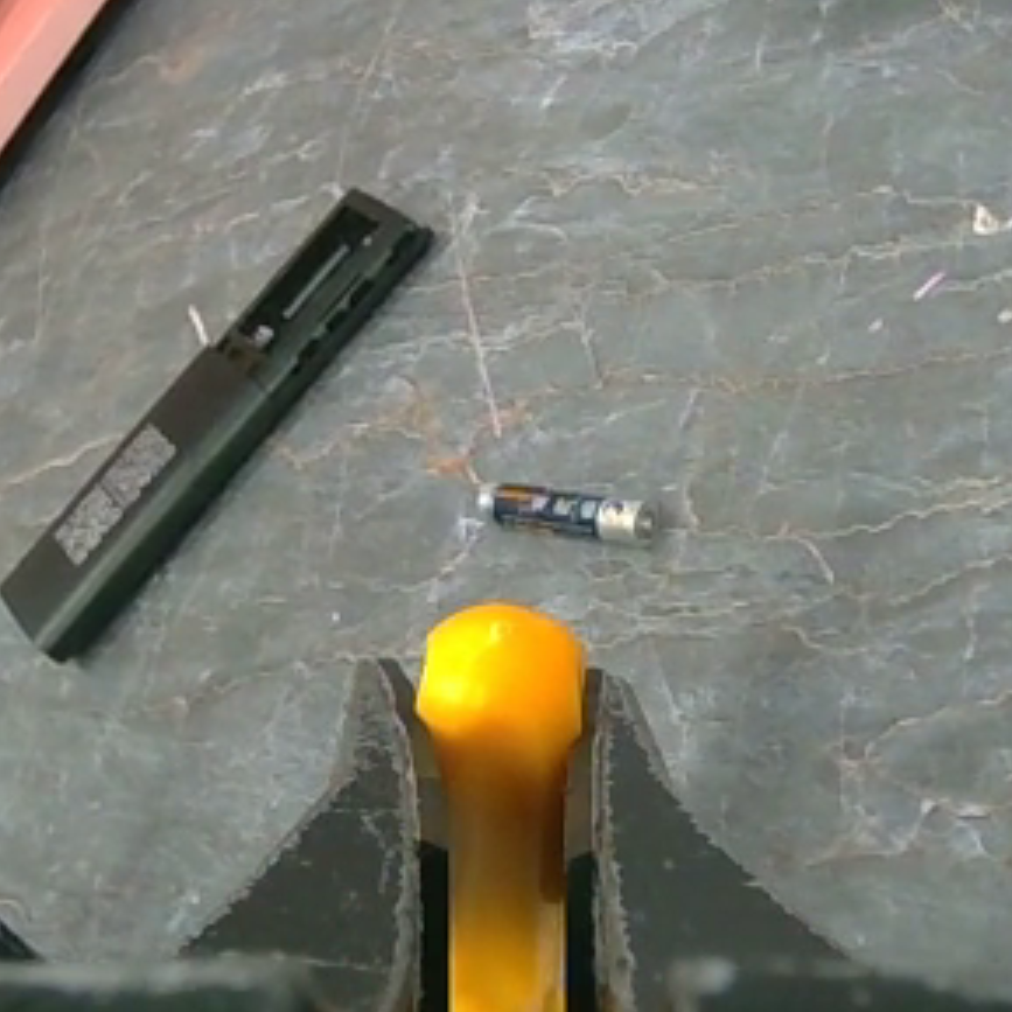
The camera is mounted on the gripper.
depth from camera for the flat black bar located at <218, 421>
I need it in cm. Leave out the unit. 35.9
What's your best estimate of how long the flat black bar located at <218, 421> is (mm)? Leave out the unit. 148
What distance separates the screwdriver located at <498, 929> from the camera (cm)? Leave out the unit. 13.4
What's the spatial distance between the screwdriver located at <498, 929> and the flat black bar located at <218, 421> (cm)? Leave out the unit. 24.8
